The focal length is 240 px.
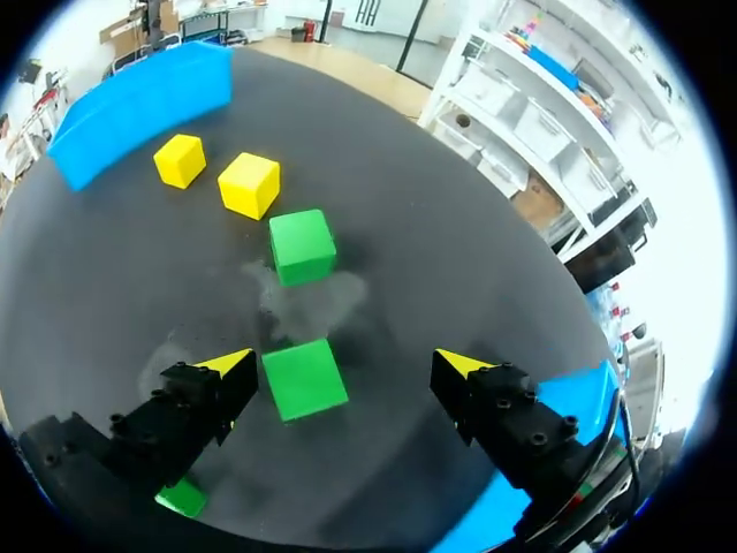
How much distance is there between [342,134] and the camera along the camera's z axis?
21.7 cm

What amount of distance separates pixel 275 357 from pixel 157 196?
0.16 m

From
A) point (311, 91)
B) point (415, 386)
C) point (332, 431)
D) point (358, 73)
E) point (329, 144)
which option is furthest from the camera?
point (358, 73)

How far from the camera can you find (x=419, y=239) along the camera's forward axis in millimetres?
177

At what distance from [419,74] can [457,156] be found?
10.309 feet

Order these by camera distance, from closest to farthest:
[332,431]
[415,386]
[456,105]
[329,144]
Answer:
1. [332,431]
2. [415,386]
3. [329,144]
4. [456,105]

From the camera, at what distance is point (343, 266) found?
0.501 feet

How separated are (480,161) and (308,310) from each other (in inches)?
52.61

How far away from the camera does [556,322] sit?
17.9 cm

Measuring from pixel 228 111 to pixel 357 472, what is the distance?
33.9 cm

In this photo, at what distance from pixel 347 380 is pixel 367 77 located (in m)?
2.81

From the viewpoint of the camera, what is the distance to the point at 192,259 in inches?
5.13

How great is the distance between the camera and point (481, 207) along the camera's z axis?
21.6cm

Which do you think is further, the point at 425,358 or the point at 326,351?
the point at 425,358

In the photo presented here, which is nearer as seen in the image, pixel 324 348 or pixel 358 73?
pixel 324 348

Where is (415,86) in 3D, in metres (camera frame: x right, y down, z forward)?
(0.708, -2.095, 2.165)

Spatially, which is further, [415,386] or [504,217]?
[504,217]

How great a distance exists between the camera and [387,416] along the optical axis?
11.7cm

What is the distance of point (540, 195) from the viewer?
1042 mm

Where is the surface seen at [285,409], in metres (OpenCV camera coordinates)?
(-0.028, 0.058, 0.085)

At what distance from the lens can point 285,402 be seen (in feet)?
0.28

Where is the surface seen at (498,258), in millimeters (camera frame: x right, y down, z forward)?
(129, -9, 191)

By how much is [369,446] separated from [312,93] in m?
0.35
